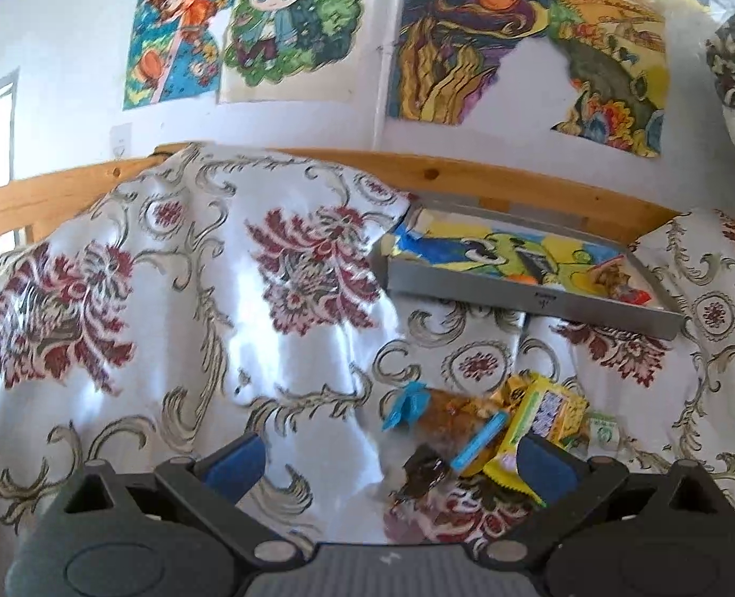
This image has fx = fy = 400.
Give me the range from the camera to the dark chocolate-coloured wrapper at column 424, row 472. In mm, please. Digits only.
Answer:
245
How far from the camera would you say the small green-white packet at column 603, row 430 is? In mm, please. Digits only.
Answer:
264
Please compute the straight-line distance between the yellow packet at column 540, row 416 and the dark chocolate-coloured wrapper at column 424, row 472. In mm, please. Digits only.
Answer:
103
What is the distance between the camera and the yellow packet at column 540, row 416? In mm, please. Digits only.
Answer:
273
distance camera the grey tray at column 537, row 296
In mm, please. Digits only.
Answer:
386
